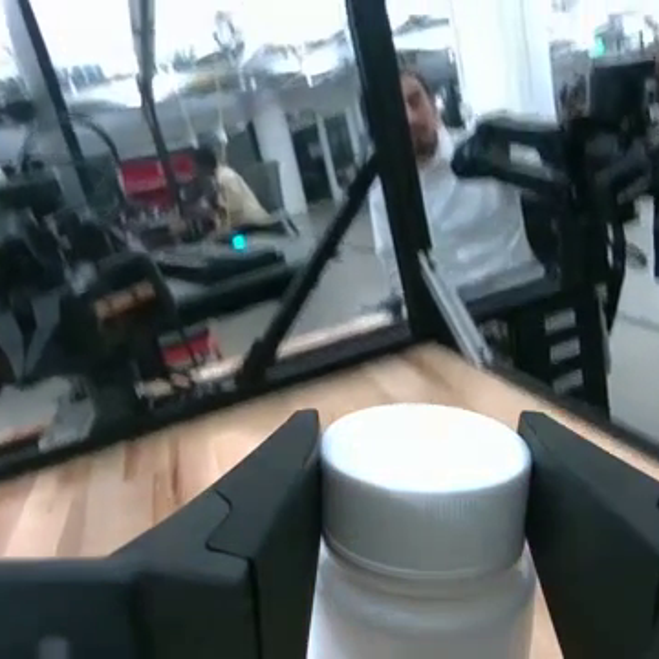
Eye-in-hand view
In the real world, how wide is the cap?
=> 3.0 cm
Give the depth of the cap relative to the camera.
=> 8.2 cm
